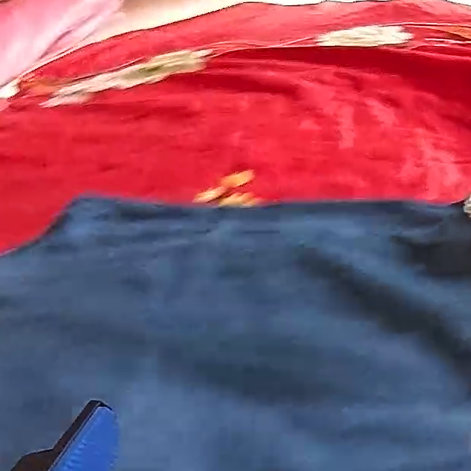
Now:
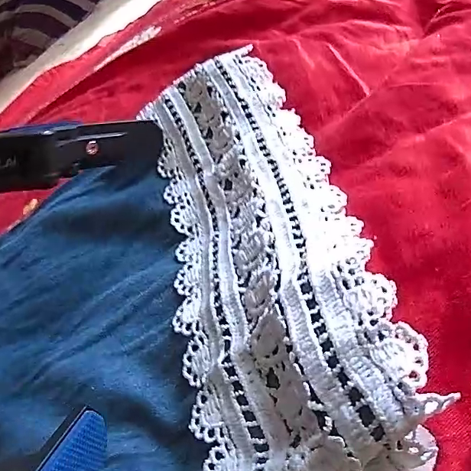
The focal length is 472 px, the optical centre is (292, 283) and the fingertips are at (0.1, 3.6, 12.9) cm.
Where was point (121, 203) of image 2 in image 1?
[423, 303]
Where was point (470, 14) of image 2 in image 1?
out of view
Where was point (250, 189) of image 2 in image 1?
out of view
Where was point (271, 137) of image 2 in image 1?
out of view
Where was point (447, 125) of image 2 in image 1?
out of view
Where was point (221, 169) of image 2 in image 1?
out of view
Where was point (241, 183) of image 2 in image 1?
out of view
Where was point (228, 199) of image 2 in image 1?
out of view
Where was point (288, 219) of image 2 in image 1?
out of view
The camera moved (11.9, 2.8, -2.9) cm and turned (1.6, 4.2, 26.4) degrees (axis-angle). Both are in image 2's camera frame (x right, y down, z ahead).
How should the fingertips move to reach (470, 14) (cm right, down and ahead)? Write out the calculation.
Same point in image 1: out of view, so can't triangulate
Depth by eye ≈ 20.3 cm
Right of the camera ≈ 9.3 cm
Down from the camera ≈ -14.0 cm
Offset = (right, down, depth) - fingertips = (9.3, -14.0, 20.3) - (0.1, 3.6, 12.9) = (9.2, -17.6, 7.4) cm
Between the fingers? no
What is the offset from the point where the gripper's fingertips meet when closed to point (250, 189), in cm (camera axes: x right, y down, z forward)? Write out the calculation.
Same point in image 1: out of view, so can't triangulate
Depth by eye ≈ 16.9 cm
Right of the camera = (x - centre x) * depth / focal length = (250 - 292) * 16.9 / 472 = -1.5 cm
Down from the camera = (y - centre y) * depth / focal length = (189 - 283) * 16.9 / 472 = -3.4 cm
Offset = (right, down, depth) - fingertips = (-1.5, -3.4, 16.9) - (0.1, 3.6, 12.9) = (-1.6, -7.0, 4.0) cm
Between the fingers? no
